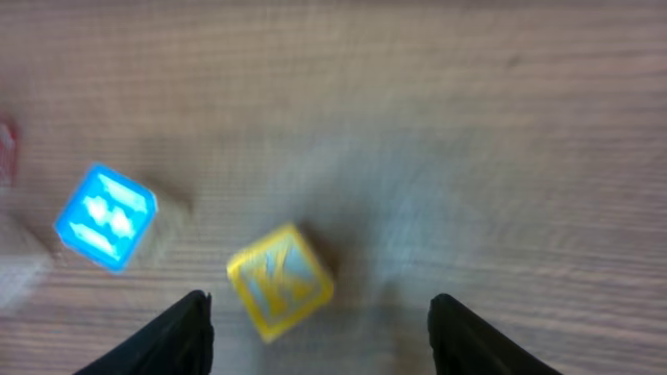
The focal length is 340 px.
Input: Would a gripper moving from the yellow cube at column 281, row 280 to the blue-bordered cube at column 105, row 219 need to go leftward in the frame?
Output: yes
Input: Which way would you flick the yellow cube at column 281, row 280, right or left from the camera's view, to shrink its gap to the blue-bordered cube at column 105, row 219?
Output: left
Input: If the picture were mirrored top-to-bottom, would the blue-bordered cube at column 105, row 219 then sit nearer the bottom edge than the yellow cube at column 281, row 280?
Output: yes
